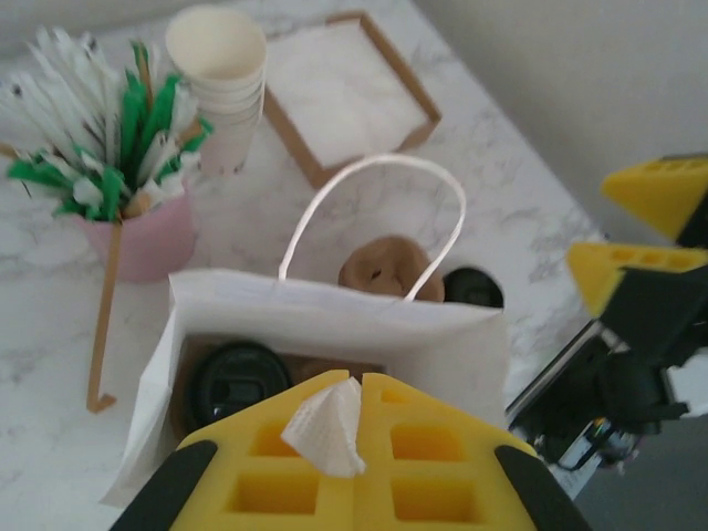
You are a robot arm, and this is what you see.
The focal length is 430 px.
1. Can you tell me which is farther away, the spot at 362,23 or the spot at 38,402?
the spot at 362,23
2. Can you tell how far the spot at 106,89 is from the camera in cm?
31.8 centimetres
3. Tell me which of the spot at 289,80 and the spot at 384,24 sits nearer to the lens.
the spot at 289,80
4. Camera distance of the spot at 570,235 in cm?
68.3 centimetres
5. i need the depth for the spot at 194,201
Report lengths in cm.
52.5 centimetres
